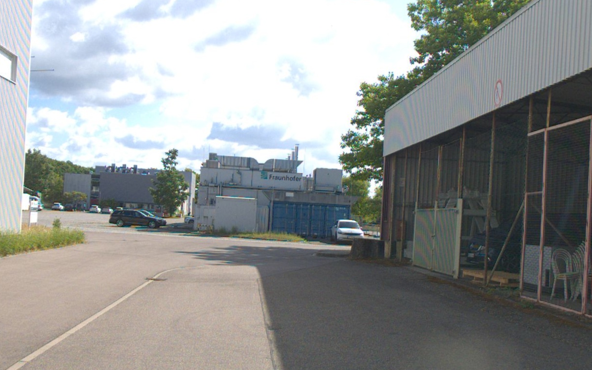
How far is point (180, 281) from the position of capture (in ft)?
61.6

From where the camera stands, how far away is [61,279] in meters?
16.8

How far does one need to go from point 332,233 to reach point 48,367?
2003 inches

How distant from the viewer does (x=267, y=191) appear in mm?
59808

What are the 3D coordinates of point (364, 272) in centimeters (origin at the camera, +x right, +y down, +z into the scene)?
(195, 240, 2270)

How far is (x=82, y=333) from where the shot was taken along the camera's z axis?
32.4 feet

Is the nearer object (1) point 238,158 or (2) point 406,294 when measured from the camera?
(2) point 406,294

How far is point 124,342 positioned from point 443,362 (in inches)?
146

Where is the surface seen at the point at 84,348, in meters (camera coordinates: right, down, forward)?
(-2.40, 1.77, 8.73)

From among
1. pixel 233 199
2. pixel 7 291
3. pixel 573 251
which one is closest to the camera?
pixel 7 291

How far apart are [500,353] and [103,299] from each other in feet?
24.0

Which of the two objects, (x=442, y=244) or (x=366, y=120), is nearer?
(x=442, y=244)

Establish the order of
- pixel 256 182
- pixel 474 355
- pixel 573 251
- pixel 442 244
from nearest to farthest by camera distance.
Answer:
pixel 474 355 → pixel 573 251 → pixel 442 244 → pixel 256 182

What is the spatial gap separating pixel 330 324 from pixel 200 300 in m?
3.50

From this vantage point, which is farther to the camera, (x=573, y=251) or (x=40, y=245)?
(x=40, y=245)

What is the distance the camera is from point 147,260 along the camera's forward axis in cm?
2458

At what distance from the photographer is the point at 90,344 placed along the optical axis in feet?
29.2

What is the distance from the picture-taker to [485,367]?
8.43 metres

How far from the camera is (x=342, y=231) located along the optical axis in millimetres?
54574

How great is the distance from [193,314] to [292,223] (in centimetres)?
4770

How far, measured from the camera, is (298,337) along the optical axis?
10003 millimetres

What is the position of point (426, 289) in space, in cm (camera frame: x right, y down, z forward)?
(297, 227, 1805)

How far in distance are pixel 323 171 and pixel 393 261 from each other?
1490 inches
